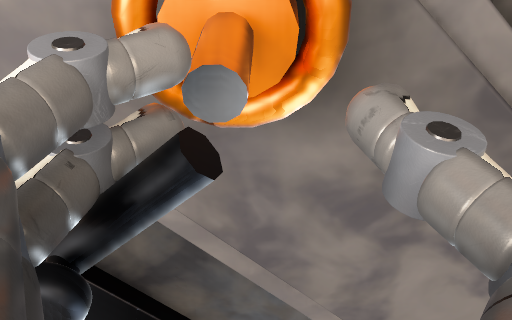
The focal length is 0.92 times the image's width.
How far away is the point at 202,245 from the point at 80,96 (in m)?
0.201

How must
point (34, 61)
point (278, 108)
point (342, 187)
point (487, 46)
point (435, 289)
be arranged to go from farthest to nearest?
point (435, 289) > point (342, 187) > point (487, 46) > point (278, 108) > point (34, 61)

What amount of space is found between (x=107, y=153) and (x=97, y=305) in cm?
25.1

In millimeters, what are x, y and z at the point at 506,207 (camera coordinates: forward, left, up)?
(85, -45, -9)

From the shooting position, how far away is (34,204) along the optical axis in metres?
0.094

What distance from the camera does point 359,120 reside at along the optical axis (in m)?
0.117

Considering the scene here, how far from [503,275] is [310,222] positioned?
0.575 feet

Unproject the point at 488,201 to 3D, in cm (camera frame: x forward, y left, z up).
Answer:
(8.8, -4.3, -0.8)

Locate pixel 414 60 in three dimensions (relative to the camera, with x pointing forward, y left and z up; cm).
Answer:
(20.2, -6.8, 4.3)

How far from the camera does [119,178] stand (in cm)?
11.9

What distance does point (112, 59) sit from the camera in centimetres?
10.2

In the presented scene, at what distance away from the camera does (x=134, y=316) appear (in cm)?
33.4

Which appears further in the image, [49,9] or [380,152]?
[49,9]

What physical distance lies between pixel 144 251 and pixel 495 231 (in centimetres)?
26.3

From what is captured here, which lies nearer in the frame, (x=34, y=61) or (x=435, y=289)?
(x=34, y=61)

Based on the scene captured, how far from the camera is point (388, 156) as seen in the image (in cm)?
10.9

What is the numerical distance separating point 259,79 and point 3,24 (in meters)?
0.117

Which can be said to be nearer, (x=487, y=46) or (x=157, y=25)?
(x=157, y=25)

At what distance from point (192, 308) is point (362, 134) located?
272 millimetres

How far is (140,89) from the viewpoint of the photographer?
0.108m

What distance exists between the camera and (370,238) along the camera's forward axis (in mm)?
267

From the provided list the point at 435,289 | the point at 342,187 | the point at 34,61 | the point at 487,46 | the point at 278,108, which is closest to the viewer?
the point at 34,61

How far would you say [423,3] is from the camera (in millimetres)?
194
